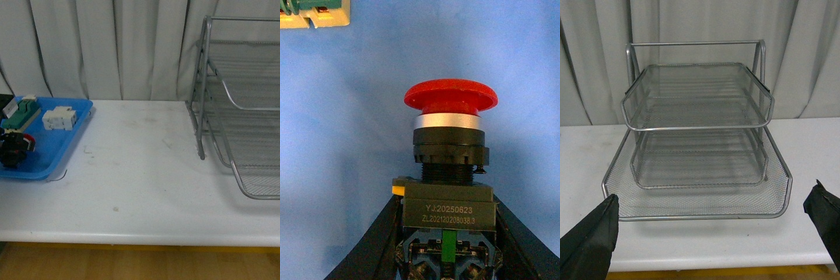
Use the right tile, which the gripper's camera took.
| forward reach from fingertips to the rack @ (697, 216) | 6 in |
